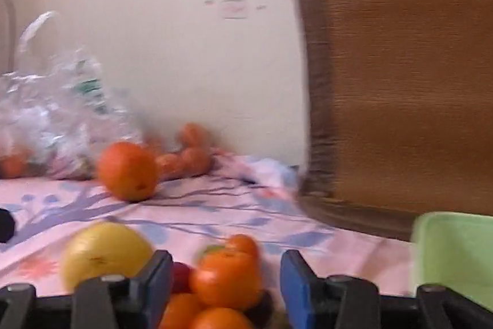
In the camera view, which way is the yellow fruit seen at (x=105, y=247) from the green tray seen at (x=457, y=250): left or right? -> Left
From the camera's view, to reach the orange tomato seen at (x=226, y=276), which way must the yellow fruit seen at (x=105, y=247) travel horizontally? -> Right
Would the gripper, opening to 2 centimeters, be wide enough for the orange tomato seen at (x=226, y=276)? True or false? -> False
